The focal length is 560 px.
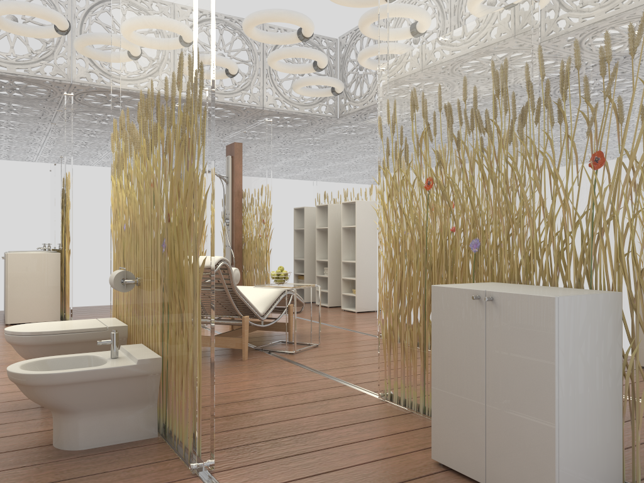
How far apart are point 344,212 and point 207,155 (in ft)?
17.8

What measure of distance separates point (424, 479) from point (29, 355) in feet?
7.14

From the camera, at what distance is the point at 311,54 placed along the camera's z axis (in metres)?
6.26

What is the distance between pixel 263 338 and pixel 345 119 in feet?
14.1

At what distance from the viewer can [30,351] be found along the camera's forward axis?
2.99 metres

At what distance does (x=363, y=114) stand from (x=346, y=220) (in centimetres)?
168

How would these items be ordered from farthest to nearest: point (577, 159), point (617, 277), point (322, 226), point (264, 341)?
point (322, 226) > point (264, 341) > point (577, 159) > point (617, 277)

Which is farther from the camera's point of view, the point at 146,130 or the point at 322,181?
the point at 322,181

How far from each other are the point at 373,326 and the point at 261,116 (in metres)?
3.82

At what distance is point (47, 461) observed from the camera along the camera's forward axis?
2.30 metres

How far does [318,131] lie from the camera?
932 centimetres

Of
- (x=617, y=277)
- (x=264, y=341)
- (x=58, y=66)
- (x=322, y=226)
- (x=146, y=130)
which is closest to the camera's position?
(x=617, y=277)

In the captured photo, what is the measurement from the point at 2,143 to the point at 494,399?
36.0 feet

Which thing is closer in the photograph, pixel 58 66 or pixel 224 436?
pixel 224 436

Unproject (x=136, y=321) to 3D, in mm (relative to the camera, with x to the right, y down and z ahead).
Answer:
(-1008, 435, 3026)

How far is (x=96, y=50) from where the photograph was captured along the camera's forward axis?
6296mm

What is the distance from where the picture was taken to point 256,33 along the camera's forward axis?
5.64m

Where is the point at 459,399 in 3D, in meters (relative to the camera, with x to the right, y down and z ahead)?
(0.53, 0.61, 2.15)

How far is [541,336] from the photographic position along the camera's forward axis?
5.99ft

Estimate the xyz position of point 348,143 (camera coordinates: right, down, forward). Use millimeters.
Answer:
(387, -1417, 8079)

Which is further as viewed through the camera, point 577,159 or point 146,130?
point 146,130

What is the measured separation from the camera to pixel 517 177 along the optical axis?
2.36 meters

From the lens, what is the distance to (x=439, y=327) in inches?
88.4
